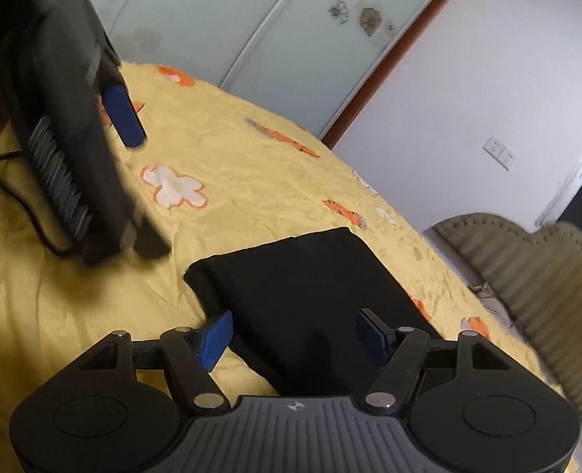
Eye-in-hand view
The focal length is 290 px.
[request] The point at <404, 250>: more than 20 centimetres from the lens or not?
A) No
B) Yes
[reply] B
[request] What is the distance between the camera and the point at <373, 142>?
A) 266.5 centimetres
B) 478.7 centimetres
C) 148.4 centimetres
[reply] C
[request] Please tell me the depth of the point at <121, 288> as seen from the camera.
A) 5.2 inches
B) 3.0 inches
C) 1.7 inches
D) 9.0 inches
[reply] A
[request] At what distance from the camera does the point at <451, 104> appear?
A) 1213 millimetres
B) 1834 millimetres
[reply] A
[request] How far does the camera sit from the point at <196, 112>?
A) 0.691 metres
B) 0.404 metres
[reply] B
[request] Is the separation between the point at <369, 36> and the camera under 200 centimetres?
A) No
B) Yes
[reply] B
